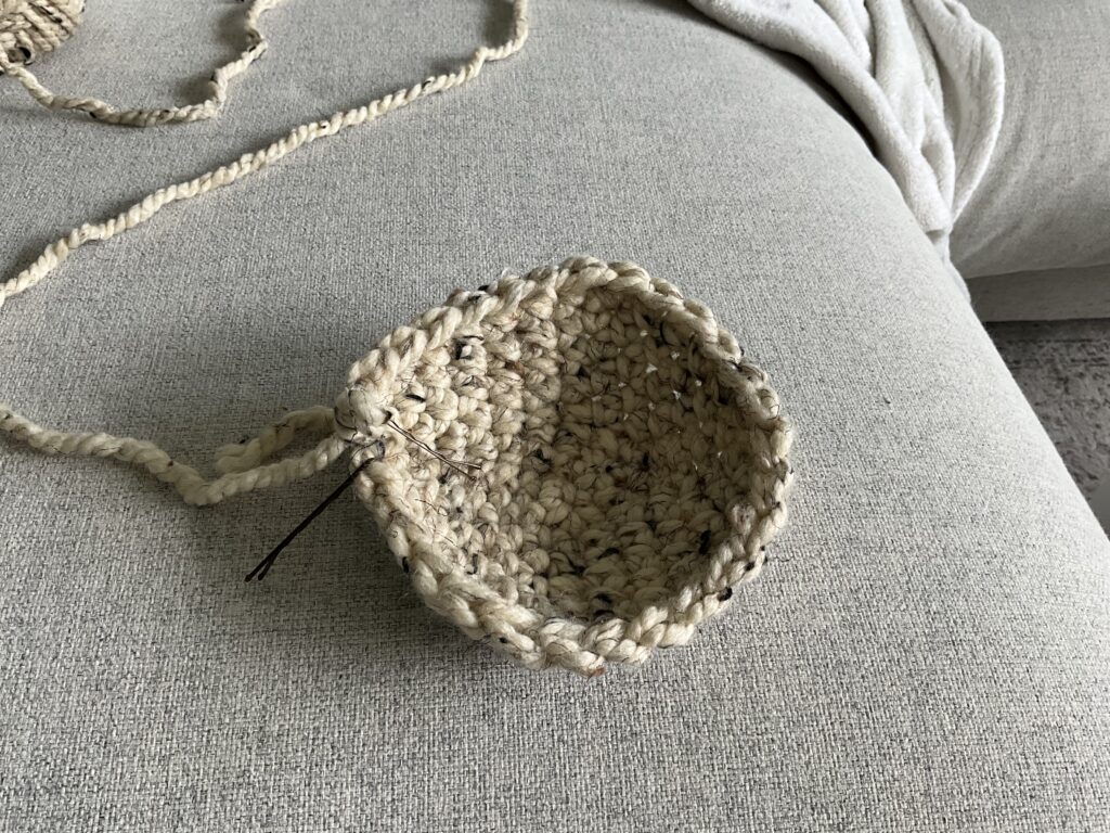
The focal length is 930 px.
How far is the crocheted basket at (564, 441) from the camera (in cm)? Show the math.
Edges: (334, 415), (783, 415)
Actual size ≈ 12.8 cm
Size in the image = 783 − 334 = 449 px
Depth = focal length × actual size ÷ size in the image = 930 × 12.8 ÷ 449 = 26.5 cm
